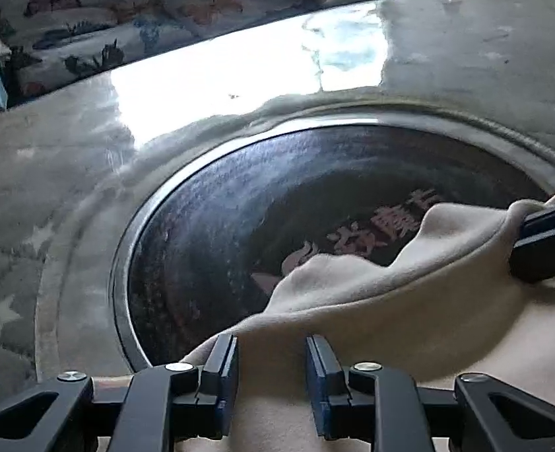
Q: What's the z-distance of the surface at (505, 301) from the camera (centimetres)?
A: 17.5
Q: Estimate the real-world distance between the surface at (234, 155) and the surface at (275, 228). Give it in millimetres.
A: 78
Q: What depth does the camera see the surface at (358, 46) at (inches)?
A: 17.3
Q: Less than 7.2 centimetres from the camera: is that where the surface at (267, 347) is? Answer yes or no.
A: No
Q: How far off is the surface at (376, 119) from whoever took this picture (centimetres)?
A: 32.3
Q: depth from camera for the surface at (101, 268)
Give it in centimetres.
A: 23.4
